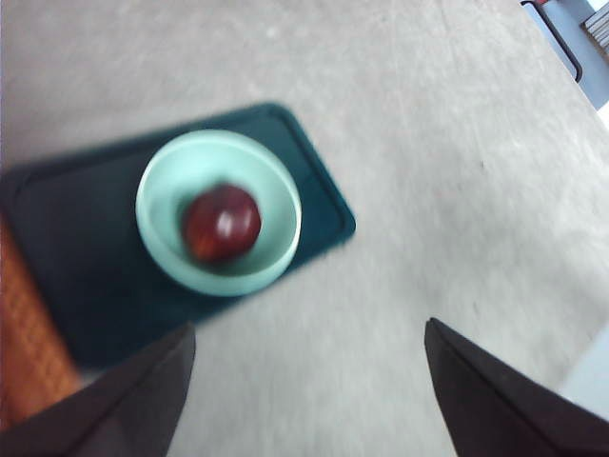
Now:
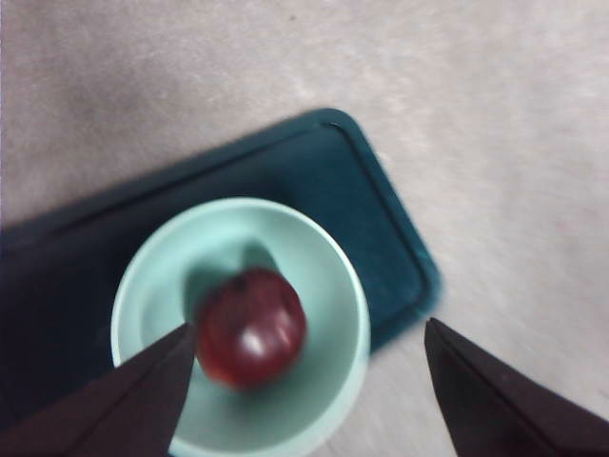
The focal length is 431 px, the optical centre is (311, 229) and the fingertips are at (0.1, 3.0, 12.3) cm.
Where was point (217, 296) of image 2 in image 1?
[201, 198]
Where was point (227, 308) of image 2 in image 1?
[210, 201]
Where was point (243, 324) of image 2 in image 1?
[222, 208]
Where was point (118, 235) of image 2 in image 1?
[128, 168]
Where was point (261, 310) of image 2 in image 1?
[232, 204]
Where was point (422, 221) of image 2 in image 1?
[340, 181]
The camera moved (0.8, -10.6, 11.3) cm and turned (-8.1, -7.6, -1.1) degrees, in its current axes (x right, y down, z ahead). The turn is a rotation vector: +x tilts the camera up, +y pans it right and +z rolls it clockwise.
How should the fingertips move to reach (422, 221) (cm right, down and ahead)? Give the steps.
Same point in image 1: (340, 181)
Lens distortion: small
Corrected for the turn = (340, 181) rotated by (8.1, 7.6, 1.1) degrees = (402, 117)
Parallax in y = 117 - 221 = -104 px
Pixels from centre = 117 - 229 = -112 px
Depth = (focal length * move down - pixels from centre * move ahead) / parallax = (431 * (-10.6) - (-112) * 11.3) / (-104) = (-4568.6 - (-1265.6)) / (-104) = -3303 / (-104) = 31.8 cm
Right of the camera = (x - centre x) * depth / focal length = (422 - 311) * 31.8 / 431 = 8.2 cm
Down from the camera = (y - centre y) * depth / focal length = (221 - 229) * 31.8 / 431 = -0.6 cm
Offset = (right, down, depth) - fingertips = (8.2, -0.6, 31.8) - (0.1, 3.0, 12.3) = (8.1, -3.6, 19.5) cm
Between the fingers? no
